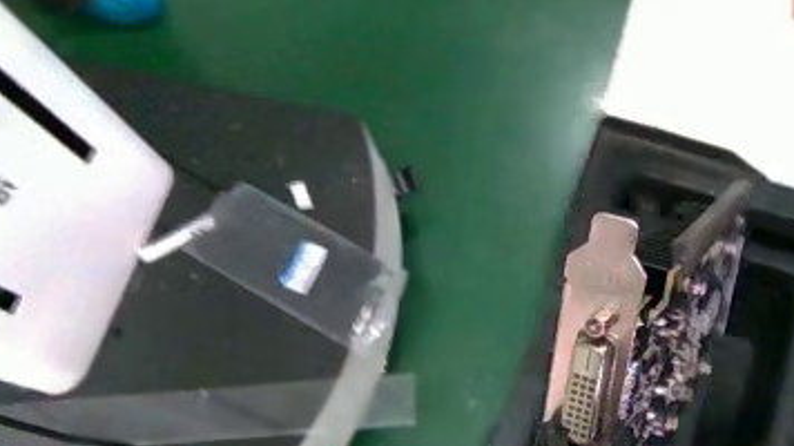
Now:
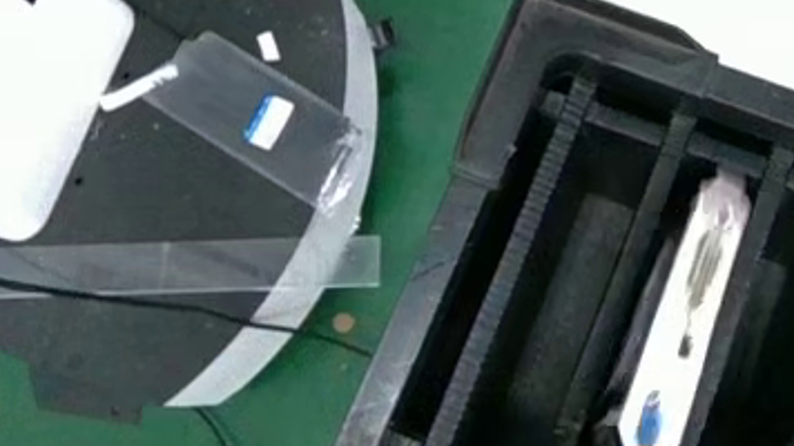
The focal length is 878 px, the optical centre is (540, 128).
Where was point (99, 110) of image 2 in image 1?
[139, 262]
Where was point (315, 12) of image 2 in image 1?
[344, 161]
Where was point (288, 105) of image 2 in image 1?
[322, 251]
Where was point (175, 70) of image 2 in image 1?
[212, 221]
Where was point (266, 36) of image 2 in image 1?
[299, 186]
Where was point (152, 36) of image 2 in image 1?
[189, 190]
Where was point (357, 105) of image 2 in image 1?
[386, 248]
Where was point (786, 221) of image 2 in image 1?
out of view
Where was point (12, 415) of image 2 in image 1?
out of view
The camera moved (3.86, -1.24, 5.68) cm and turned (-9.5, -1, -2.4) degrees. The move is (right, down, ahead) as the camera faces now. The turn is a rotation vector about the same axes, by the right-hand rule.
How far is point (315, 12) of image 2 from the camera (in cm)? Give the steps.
Match in image 1: (344, 161)
Lens distortion: small
Corrected for the turn = (344, 161) rotated by (9.5, 1, 2.4) degrees = (360, 7)
Disparity in x = 360 - 315 = 45 px
Pixels from centre = 360 - 540 = -180 px
Depth = (focal length * move right - pixels from centre * move ahead) / disparity = (878 * 3.86 - (-180) * 5.68) / 45 = (3389.08 - (-1022.4)) / 45 = 4411.48 / 45 = 98.0 cm
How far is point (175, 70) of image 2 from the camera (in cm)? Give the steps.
Match in image 1: (212, 221)
Lens distortion: small
Corrected for the turn = (212, 221) rotated by (9.5, 1, 2.4) degrees = (230, 62)
Disparity in x = 230 - 175 = 55 px
Pixels from centre = 230 - 540 = -310 px
Depth = (focal length * move right - pixels from centre * move ahead) / disparity = (878 * 3.86 - (-310) * 5.68) / 55 = (3389.08 - (-1760.8)) / 55 = 5149.88 / 55 = 93.6 cm
